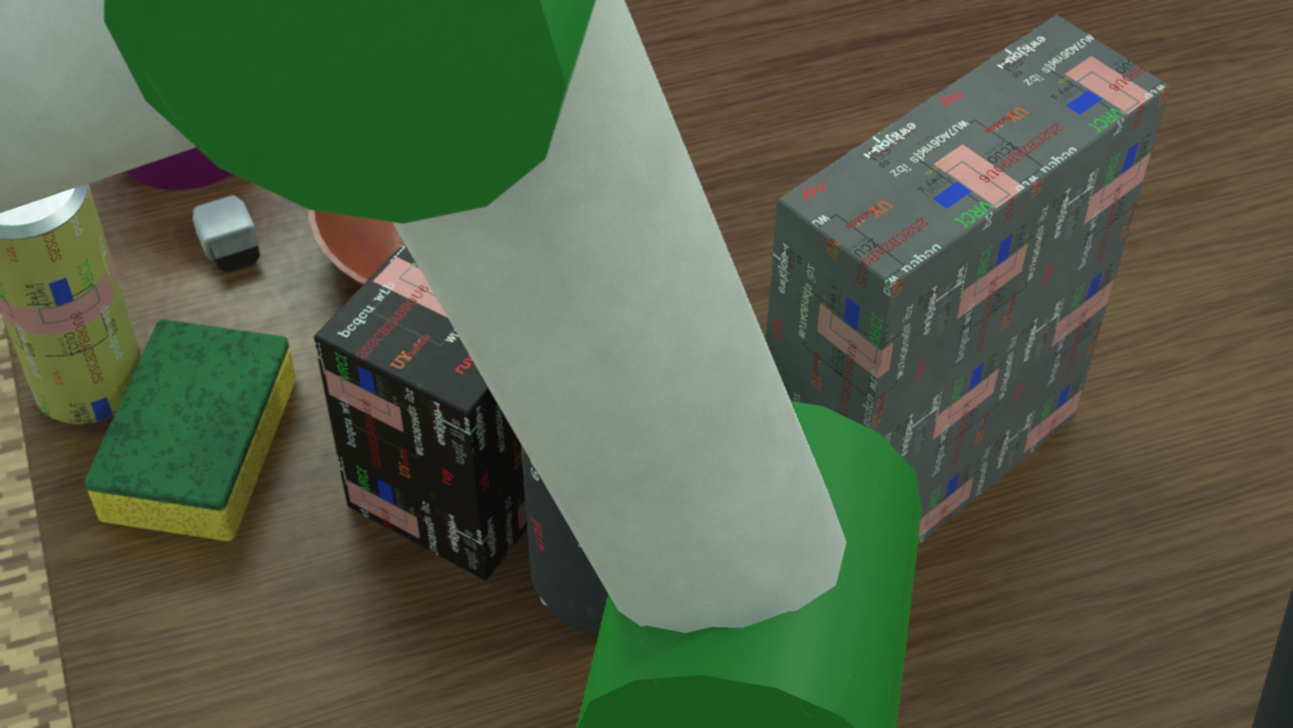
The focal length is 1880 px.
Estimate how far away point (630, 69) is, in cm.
42.8
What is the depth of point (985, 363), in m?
0.773
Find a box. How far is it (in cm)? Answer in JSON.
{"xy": [419, 423], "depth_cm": 76.8}
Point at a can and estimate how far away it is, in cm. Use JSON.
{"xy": [66, 308], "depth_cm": 82.5}
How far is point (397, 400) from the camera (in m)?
0.765
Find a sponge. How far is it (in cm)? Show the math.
Pixel: (192, 430)
Edge pixels: (152, 528), (229, 329)
Span in the image = √((229 - 152)² + (528 - 329)²) = 213 px
Actual span ≈ 10.3 cm
Distance from the camera = focal length × actual span / span in the image = 1880 × 10.3 / 213 = 90.9 cm
